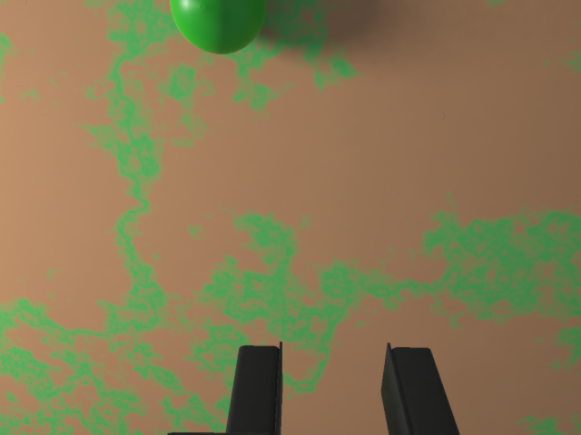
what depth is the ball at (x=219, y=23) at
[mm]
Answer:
around 183 millimeters
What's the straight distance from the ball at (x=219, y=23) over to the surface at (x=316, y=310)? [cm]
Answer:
around 17.4 centimeters
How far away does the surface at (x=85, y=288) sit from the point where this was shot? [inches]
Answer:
around 12.3 inches
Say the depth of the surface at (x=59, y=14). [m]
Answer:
around 0.232 meters
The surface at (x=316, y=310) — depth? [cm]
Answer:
around 28.6 centimeters
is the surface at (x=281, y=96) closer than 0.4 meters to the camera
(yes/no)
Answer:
yes
